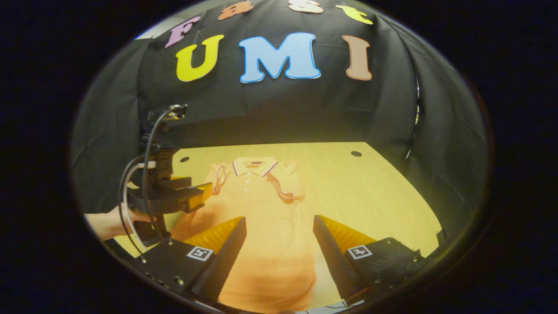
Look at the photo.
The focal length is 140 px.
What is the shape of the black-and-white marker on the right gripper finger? Roughly square
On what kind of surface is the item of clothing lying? A light wood-coloured tabletop
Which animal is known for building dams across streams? The beaver
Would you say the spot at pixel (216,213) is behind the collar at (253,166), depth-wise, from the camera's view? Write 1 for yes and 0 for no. 0
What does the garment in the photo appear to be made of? The garment appears to be made of soft woven or knitted fabric.
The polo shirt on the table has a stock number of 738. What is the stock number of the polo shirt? 738
